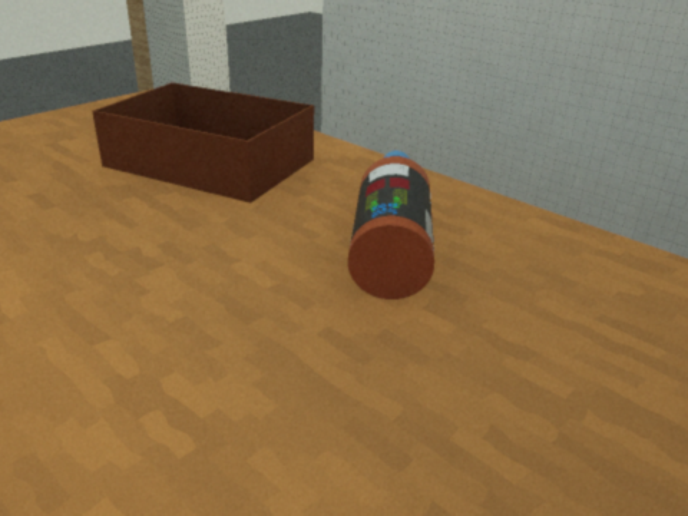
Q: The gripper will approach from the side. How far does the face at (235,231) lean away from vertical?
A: approx. 90 degrees
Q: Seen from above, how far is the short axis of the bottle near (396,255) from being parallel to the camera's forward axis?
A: approx. 85 degrees
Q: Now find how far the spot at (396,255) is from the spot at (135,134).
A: approx. 34.3 centimeters
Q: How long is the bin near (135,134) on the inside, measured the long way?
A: approx. 19.6 centimeters
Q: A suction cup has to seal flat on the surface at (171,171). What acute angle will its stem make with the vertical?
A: approx. 90 degrees
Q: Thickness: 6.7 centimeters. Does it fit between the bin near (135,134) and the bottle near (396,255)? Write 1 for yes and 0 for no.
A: 1
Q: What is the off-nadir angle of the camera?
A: approx. 60 degrees
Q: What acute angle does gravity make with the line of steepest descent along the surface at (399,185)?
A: approx. 85 degrees
